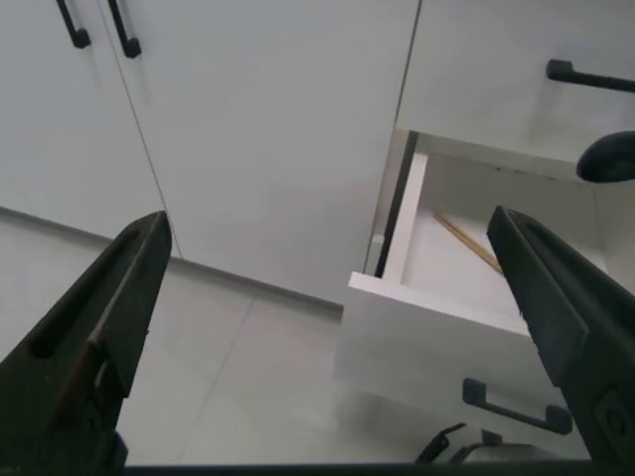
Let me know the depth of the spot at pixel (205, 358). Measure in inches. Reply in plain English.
Somewhere near 35.9 inches.
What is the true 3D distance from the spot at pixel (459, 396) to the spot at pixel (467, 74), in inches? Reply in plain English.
I'd say 13.9 inches.
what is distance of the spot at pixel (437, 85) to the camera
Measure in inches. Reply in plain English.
The camera is 19.8 inches from the spot at pixel (437, 85).
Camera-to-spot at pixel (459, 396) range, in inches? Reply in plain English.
18.9 inches, roughly.
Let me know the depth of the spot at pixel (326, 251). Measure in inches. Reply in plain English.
It's 30.6 inches away.
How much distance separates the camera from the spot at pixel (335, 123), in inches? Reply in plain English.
Roughly 22.8 inches from the viewpoint.
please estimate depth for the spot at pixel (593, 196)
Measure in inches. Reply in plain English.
Around 29.2 inches.
